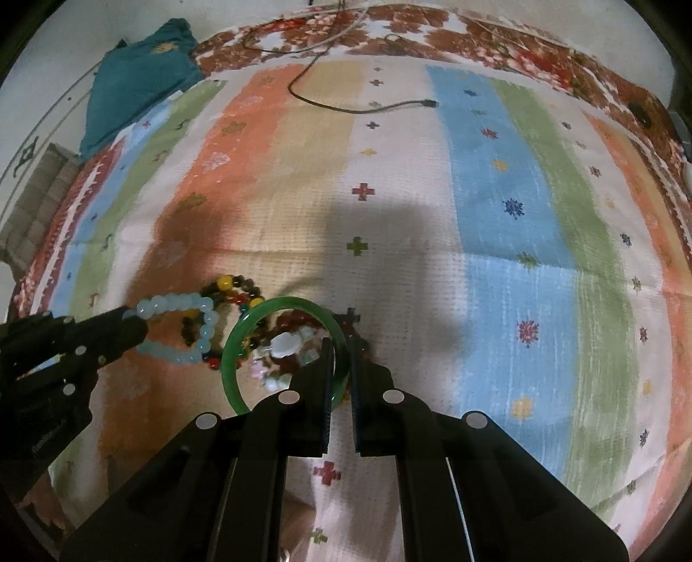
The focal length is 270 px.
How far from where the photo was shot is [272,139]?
27.9cm

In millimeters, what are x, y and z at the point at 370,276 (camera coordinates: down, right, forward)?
(-5, 19, 199)

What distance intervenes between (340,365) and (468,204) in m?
0.182

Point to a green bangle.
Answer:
[233, 341]

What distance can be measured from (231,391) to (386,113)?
32.7 centimetres

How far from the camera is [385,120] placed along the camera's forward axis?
0.891 feet

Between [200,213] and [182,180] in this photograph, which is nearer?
[200,213]

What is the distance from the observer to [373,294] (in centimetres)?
19.4

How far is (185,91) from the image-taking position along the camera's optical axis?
402 millimetres

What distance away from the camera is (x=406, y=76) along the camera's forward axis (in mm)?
317

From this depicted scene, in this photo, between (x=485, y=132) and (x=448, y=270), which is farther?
(x=485, y=132)

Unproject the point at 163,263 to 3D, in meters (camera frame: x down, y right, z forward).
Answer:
(-0.020, -0.186, 0.227)

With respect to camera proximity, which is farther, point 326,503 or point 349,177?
point 349,177

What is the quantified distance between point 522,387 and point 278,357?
0.180 meters

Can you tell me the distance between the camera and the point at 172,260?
0.748ft

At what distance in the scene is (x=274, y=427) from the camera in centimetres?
6.4

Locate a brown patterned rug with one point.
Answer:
(497,39)

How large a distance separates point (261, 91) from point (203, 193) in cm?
23.1

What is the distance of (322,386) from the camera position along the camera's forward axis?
0.086m
